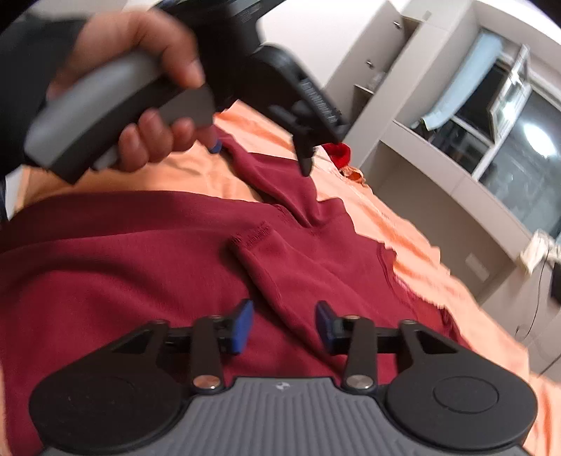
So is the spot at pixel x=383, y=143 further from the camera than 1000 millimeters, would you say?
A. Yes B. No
A

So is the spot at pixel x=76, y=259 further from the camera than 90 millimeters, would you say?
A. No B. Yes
B

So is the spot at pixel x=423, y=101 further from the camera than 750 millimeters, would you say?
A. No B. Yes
B

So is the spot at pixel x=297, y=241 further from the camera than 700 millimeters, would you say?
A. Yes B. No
B

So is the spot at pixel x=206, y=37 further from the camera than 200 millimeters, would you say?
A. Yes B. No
B

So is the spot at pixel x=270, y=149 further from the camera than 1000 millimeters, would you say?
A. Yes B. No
B

